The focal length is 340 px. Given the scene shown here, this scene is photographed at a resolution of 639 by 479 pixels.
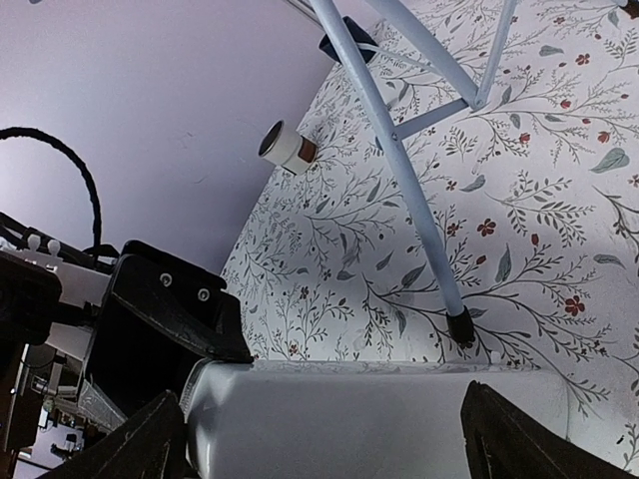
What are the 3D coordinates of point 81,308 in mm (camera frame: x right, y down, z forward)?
(-129, 38, 149)

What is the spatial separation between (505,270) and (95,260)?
0.999 feet

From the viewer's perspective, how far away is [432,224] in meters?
0.21

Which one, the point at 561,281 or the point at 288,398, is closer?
the point at 288,398

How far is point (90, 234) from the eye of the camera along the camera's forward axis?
0.65m

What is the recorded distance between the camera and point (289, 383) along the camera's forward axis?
9.1 centimetres

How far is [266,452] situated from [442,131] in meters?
0.37

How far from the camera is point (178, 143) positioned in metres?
0.70

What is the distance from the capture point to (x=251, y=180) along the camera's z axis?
2.636ft

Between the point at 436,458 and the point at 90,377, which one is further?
the point at 90,377

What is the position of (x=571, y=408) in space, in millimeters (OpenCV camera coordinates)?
(155, 106, 152)

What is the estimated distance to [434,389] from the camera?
0.349 ft

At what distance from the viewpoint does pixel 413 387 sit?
0.10 m

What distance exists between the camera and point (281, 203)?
0.63 m

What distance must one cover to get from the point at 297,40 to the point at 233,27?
0.17 metres

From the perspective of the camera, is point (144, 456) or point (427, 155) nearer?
point (144, 456)

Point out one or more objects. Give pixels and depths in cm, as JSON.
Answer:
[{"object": "silver tripod", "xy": [395, 171], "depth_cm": 20.3}]

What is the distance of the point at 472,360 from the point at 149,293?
22.1 centimetres
